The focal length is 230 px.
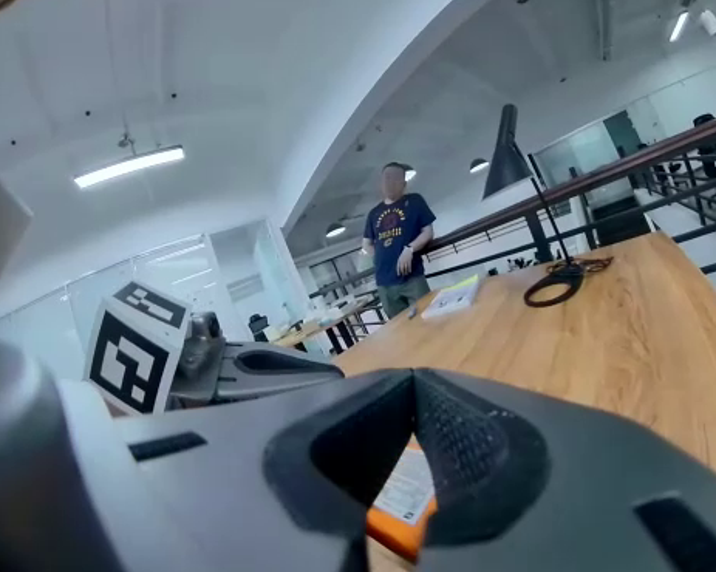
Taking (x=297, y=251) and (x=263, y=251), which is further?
(x=297, y=251)

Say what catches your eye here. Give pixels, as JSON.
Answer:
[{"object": "packet", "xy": [401, 492]}]

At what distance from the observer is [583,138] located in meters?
3.398

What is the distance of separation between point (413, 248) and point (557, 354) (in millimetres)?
1198

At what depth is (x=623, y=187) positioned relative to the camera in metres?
2.941

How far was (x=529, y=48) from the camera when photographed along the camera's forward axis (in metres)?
2.161

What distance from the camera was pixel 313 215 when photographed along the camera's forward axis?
5798 millimetres

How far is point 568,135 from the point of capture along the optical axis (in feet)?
11.465

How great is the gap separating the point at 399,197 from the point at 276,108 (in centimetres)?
229.0

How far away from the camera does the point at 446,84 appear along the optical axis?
3071 mm

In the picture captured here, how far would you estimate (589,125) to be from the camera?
10.200ft

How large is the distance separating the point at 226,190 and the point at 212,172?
36.1 centimetres

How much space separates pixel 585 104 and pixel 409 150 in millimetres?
4609

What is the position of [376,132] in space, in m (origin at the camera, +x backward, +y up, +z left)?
(-3.998, 3.004, -0.255)

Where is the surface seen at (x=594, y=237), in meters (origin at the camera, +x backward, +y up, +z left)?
(-3.034, 0.826, -4.561)

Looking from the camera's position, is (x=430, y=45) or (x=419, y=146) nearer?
(x=430, y=45)

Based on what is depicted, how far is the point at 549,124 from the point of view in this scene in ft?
12.053
